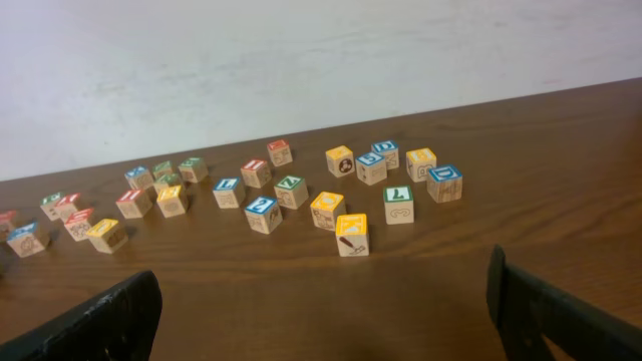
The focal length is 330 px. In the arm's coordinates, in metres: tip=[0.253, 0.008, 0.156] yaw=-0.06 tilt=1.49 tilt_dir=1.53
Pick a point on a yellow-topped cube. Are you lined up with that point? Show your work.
Yellow-topped cube: at (328, 205)
Where the gripper would land if it went straight down: below the image
Gap right in the image ≈ -0.014 m
Gap up in the image ≈ 0.237 m
Image right, in the arm's axes = (cos(yaw), sin(yaw)) = (cos(-0.06), sin(-0.06)) = (0.998, -0.060)
Image up, in the arm's axes = (-sin(yaw), cos(yaw)) = (0.060, 0.998)
Move = gap right * image right + gap up * image up = -0.014 * (0.998, -0.060) + 0.237 * (0.060, 0.998) = (0.000, 0.237) m
Target = tip + move = (0.253, 0.008) + (0.000, 0.237) = (0.253, 0.245) m
Distance to move = sqrt(0.000^2 + 0.237^2) = 0.237 m
Lined up (within 0.02 m)? 0.237 >= 0.02, so no
